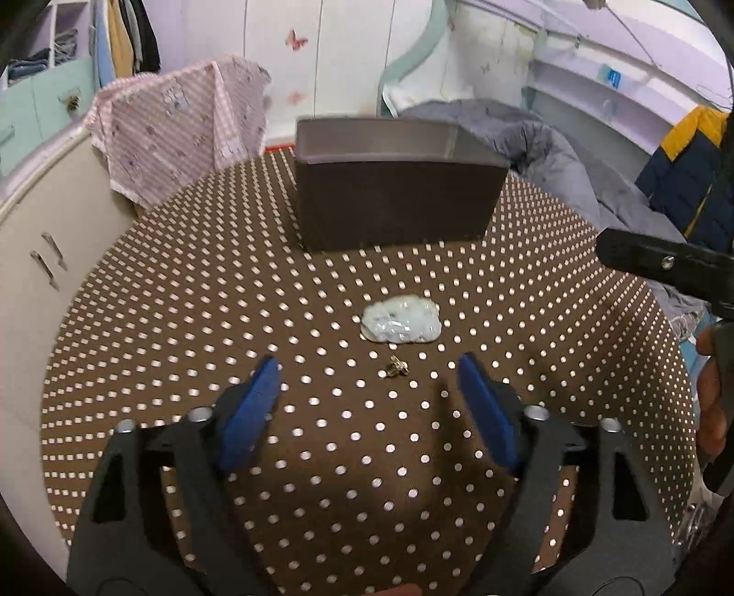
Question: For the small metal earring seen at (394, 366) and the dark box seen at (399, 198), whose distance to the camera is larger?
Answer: dark box

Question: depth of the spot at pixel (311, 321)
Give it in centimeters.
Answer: 15.2

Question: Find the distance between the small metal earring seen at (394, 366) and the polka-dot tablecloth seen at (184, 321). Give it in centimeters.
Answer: 12.4

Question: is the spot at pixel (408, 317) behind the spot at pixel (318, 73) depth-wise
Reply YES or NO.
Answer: NO

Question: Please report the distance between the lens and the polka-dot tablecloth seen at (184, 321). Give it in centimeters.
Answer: 14.2

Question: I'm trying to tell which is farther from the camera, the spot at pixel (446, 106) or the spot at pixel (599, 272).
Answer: spot at pixel (446, 106)

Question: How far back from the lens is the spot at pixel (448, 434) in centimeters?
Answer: 11.4

